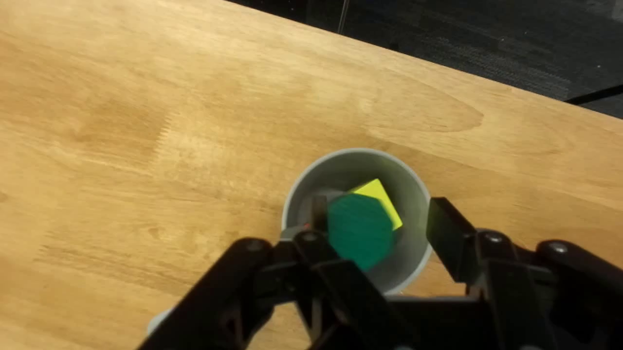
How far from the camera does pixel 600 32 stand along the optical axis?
1120mm

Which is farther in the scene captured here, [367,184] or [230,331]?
[367,184]

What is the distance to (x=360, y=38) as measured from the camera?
1.07 m

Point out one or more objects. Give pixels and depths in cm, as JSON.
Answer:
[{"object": "yellow block", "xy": [382, 194], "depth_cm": 21.2}, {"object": "green block", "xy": [361, 233], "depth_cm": 20.2}]

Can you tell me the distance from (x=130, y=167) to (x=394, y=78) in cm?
20.6

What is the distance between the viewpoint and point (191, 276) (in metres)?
0.25

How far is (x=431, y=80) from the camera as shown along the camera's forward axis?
0.904 feet

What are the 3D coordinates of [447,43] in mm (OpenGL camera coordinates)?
(410, 407, -1089)

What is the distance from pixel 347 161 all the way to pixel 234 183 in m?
0.09

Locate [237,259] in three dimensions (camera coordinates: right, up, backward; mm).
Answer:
(-23, -25, -110)

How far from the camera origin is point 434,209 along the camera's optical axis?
160 millimetres

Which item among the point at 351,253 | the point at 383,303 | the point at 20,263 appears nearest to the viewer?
the point at 383,303

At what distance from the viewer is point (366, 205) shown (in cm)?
20.6

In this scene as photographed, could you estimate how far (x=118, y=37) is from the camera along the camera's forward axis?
266 mm

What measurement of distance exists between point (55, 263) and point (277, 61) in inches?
8.25

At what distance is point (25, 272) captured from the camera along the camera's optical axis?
241 mm

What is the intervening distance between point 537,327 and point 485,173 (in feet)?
0.70

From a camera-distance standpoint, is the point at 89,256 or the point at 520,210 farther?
the point at 520,210
